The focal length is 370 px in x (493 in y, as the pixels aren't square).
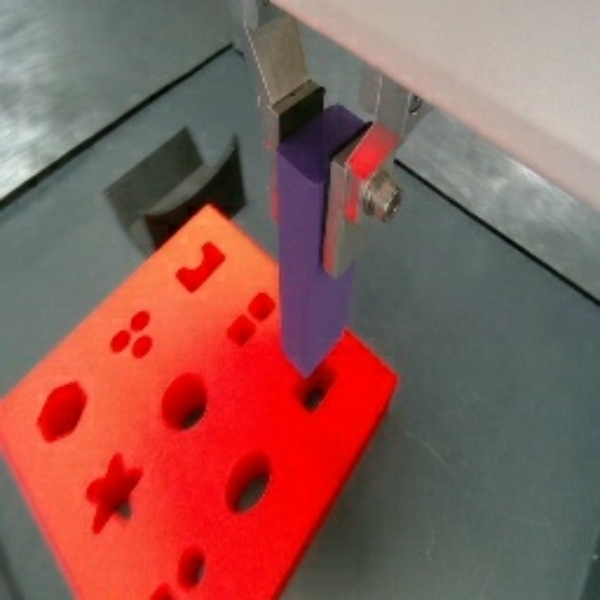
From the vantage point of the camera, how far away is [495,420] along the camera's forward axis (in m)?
0.324

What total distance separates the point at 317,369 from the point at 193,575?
145 mm

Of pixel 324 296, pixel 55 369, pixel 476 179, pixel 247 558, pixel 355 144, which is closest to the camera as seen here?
pixel 355 144

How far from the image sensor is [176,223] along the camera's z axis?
1.225ft

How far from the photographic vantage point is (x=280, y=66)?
0.400 feet

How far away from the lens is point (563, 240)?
1.257ft

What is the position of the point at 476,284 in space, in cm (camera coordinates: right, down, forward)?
(19.6, -1.4, 39.0)

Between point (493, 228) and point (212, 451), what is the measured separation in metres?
0.359

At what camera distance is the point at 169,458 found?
26.5cm

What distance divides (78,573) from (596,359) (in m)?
0.453

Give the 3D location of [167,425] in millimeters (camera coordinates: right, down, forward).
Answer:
(-95, 70, 279)

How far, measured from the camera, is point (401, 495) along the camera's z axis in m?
0.298

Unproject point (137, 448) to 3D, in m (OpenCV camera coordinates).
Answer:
(-0.114, 0.081, 0.268)

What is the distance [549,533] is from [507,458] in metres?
0.048

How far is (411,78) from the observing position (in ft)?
0.230

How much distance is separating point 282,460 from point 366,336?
0.143 meters

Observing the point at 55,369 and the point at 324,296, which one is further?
the point at 55,369

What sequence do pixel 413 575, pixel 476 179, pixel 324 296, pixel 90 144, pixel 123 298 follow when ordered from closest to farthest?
pixel 324 296 → pixel 413 575 → pixel 123 298 → pixel 476 179 → pixel 90 144

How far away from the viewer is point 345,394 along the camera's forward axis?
0.936 ft

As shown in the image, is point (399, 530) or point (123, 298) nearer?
point (399, 530)

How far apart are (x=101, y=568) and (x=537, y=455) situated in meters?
0.342

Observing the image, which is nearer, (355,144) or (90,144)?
(355,144)

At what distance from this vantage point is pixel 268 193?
456 millimetres
